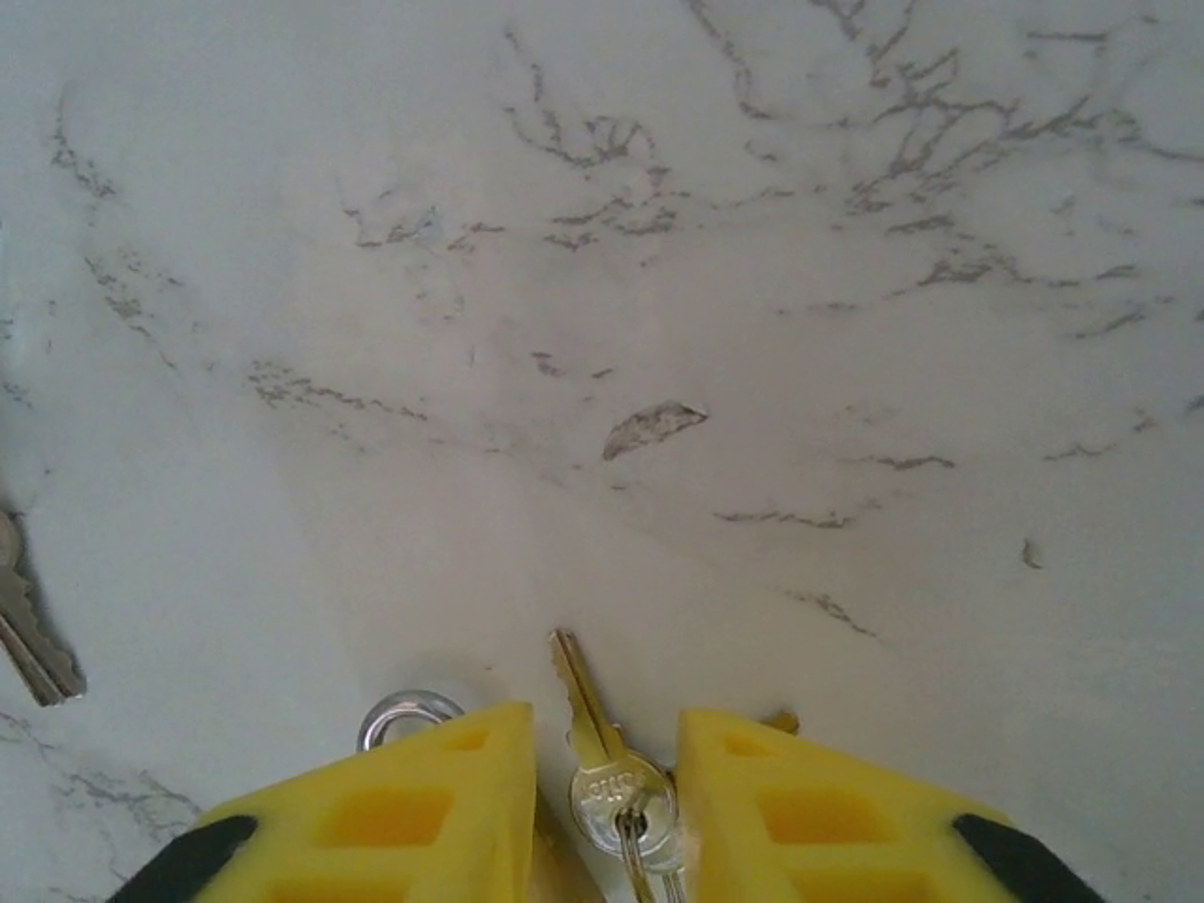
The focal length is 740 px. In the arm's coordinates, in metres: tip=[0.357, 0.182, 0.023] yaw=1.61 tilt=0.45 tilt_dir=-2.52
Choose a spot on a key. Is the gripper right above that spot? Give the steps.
Key: at (599, 745)
Where the gripper would land: (626, 711)
Error right in the image ≈ -0.003 m
Error up in the image ≈ -0.005 m
Image right, in the arm's axes = (cos(yaw), sin(yaw)) = (cos(1.61), sin(1.61)) = (-0.039, 0.999)
Image up, in the arm's axes = (-sin(yaw), cos(yaw)) = (-0.999, -0.039)
Move = error right × image right + error up × image up = -0.003 × (-0.039, 0.999) + (-0.005) × (-0.999, -0.039) = (0.005, -0.003) m
Target = tip + move = (0.357, 0.182) + (0.005, -0.003) = (0.362, 0.179) m
Distance to move = √(0.005² + (-0.003)²) = 0.006 m
Lined up (within 0.02 m)? 0.006 < 0.02, so yes
